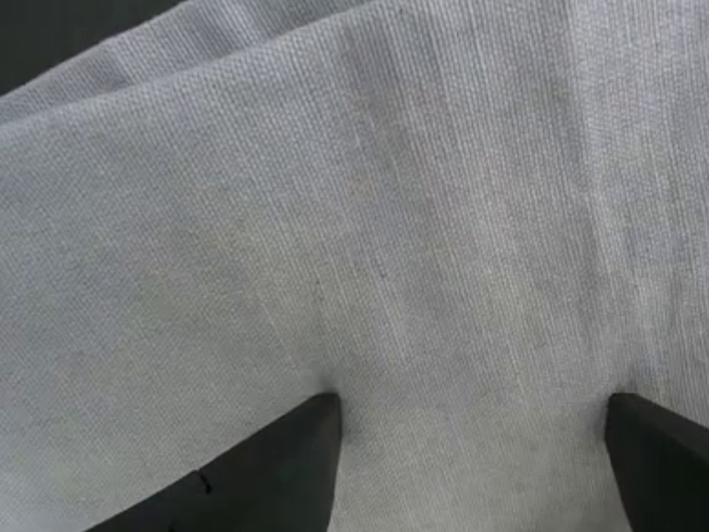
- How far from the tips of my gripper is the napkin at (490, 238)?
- 3.5 centimeters
